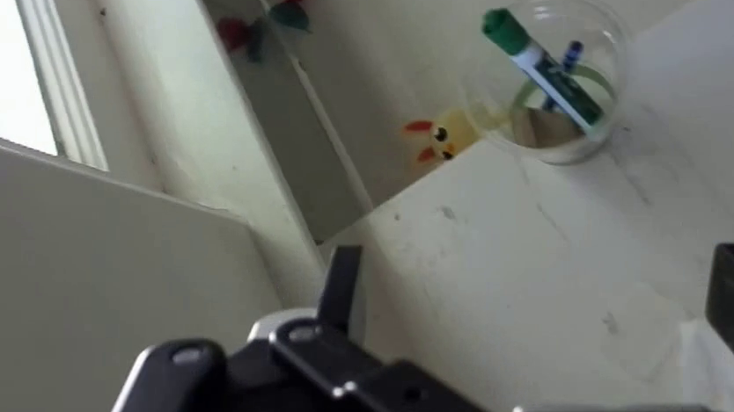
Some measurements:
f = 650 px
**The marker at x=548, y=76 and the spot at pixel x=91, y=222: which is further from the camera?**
marker at x=548, y=76

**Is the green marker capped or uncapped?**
Capped

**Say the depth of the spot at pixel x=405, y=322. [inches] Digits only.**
17.9

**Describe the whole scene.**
A black gripper reaches in from the bottom of the view over a scuffed white surface. A clear round container with a green-capped marker and a few other items sits near the top right, beside a yellow object with eyes and orange-red parts. On the left are pale panels and a bright area in the corner, with some red and dark green items near the top.

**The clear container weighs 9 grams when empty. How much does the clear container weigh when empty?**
9 grams

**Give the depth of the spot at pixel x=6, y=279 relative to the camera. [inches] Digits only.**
9.5

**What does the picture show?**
A robot gripper's view of a worn white surface with a clear plastic container holding a green marker and other small items, near a yellow toy-like object.

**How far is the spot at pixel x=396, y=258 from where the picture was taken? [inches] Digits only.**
18.4

